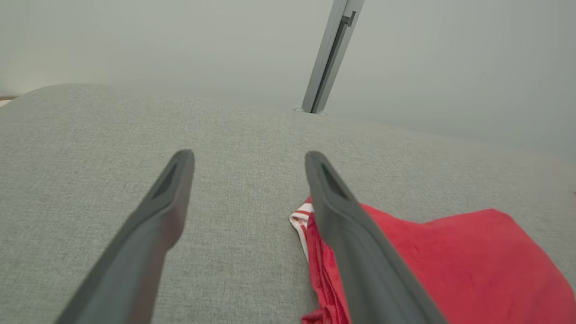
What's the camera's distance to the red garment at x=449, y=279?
Approx. 22 centimeters

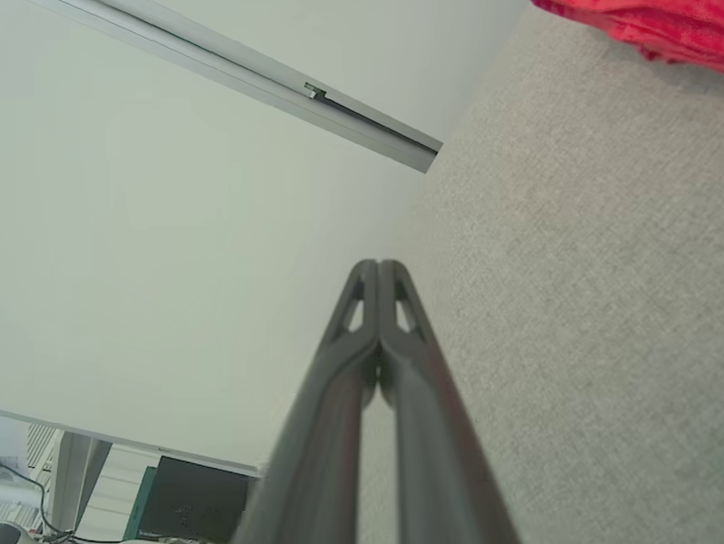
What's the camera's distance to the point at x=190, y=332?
Approx. 100 centimeters

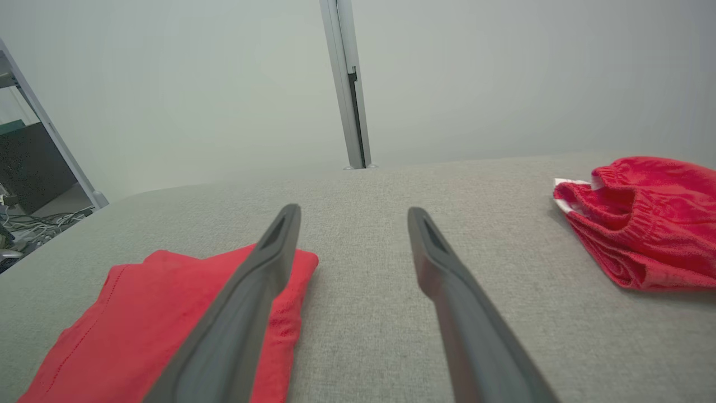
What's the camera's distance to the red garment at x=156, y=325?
Approx. 20 centimeters

